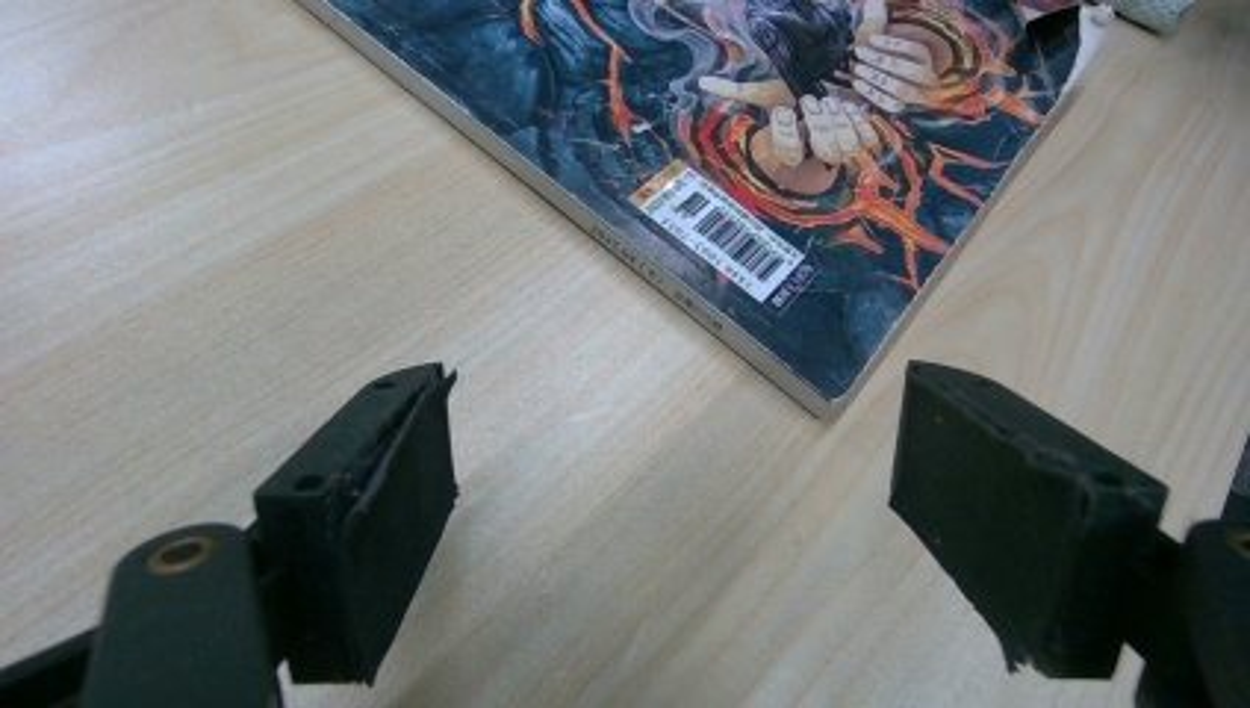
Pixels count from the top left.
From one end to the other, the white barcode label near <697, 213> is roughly 38 millimetres.
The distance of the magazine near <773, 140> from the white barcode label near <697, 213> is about 36 millimetres.
